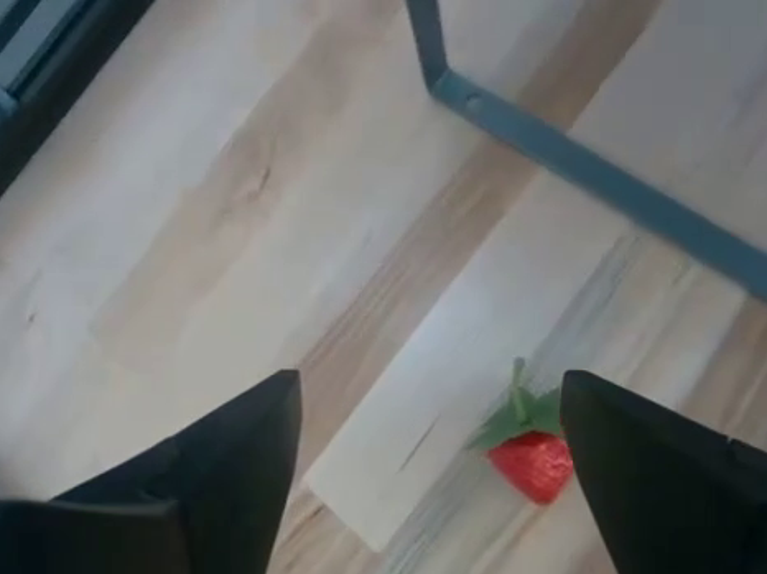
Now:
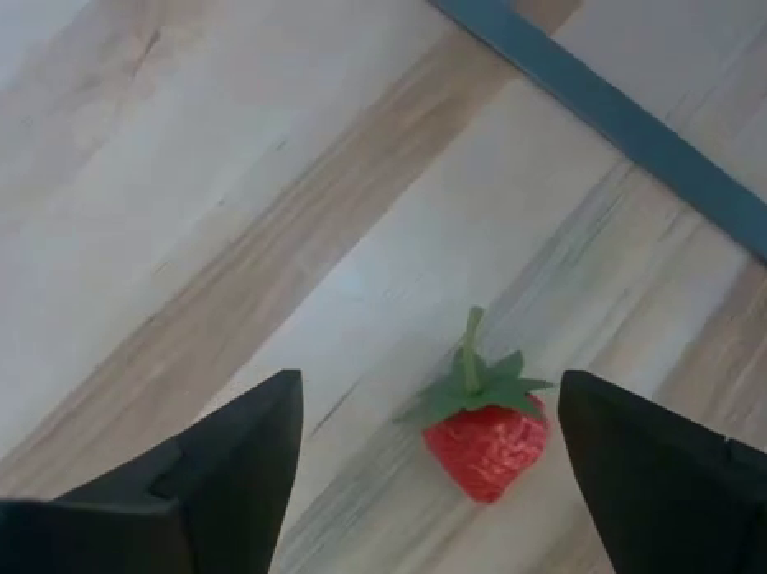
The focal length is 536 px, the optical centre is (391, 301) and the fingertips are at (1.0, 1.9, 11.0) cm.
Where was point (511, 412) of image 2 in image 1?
[551, 436]
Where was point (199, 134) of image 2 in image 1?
[307, 239]
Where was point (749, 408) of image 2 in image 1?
[758, 421]
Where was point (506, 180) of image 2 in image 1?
[540, 251]
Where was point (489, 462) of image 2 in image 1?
[538, 473]
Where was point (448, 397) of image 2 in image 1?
[505, 426]
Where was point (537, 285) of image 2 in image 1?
[572, 331]
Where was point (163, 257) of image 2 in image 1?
[290, 332]
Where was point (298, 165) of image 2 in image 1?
[381, 253]
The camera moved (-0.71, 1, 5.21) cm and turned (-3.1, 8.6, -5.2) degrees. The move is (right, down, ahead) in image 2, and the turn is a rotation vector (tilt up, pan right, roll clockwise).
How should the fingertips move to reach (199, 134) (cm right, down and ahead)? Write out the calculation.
Match in image 1: (307, 239)
Lens distortion: small
With the camera's turn undone = (307, 239) rotated by (3.1, -8.6, 5.2) degrees = (229, 195)
Shift in y = 195 − 134 = 61 px
Pixels from centre = 195 − 301 = -106 px
Depth = (focal length × move down − pixels from centre × move ahead) ÷ shift = (536 × 1 − (-106) × 5.21) ÷ 61 = (536 − (-552.26)) ÷ 61 = 1088.26 ÷ 61 = 17.8 cm
Right of the camera = (x − centre x) × depth ÷ focal length = (199 − 391) × 17.8 ÷ 536 = -6.4 cm
Down from the camera = (y − centre y) × depth ÷ focal length = (134 − 301) × 17.8 ÷ 536 = -5.5 cm
From the fingertips = (right, down, depth) − fingertips = (-6.4, -5.5, 17.8) − (1.0, 1.9, 11.0) = (-7.4, -7.4, 6.8) cm
Between the fingers? no
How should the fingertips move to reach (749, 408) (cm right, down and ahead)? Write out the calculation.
Match in image 1: (758, 421)
Lens distortion: small
With the camera's turn undone = (758, 421) rotated by (3.1, -8.6, 5.2) degrees = (637, 409)
Shift in x = 637 − 749 = -112 px
Pixels from centre = 637 − 391 = 246 px
Depth = (focal length × move right − pixels from centre × move ahead) ÷ shift = (536 × (-0.71) − 246 × 5.21) ÷ (-112) = (-380.56 − 1281.66) ÷ (-112) = -1662.22 ÷ (-112) = 14.8 cm
Right of the camera = (x − centre x) × depth ÷ focal length = (749 − 391) × 14.8 ÷ 536 = 9.9 cm
Down from the camera = (y − centre y) × depth ÷ focal length = (408 − 301) × 14.8 ÷ 536 = 3.0 cm
From the fingertips = (right, down, depth) − fingertips = (9.9, 3.0, 14.8) − (1.0, 1.9, 11.0) = (8.9, 1.1, 3.8) cm
Between the fingers? no
